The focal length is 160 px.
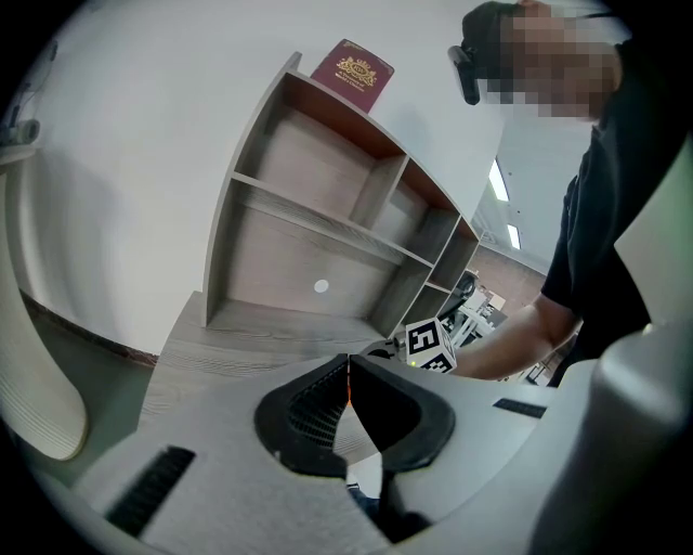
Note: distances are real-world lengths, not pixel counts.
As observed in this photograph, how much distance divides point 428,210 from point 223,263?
0.725m

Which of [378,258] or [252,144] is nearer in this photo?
[252,144]

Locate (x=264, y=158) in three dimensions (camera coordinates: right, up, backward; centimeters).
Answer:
(-19.1, 27.7, -32.0)

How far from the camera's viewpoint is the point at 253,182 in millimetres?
237

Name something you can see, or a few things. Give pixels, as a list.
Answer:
- dark red booklet [354, 75]
- open shelf [324, 217]

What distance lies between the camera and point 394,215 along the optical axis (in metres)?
0.539

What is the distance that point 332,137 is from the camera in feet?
1.159

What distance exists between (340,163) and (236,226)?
0.318 meters

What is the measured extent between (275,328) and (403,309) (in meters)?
0.456

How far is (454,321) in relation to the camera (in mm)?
2667

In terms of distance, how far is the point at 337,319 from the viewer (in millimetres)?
613

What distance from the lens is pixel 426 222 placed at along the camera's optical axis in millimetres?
598

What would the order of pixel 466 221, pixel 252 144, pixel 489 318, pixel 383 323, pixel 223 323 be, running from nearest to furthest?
pixel 252 144 → pixel 223 323 → pixel 466 221 → pixel 383 323 → pixel 489 318

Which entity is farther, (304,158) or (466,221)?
(466,221)

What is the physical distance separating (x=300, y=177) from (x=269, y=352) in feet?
1.434

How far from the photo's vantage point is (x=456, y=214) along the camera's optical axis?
0.494 m

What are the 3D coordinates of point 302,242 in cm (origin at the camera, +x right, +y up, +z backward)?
(-12.1, 9.2, -45.2)

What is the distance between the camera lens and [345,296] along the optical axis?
61.2 centimetres
